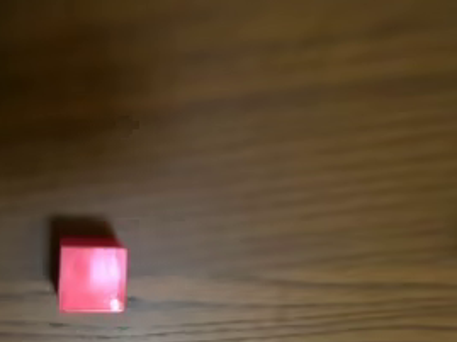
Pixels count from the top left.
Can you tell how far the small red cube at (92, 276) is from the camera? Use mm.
about 222 mm
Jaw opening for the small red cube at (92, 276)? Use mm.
about 27 mm
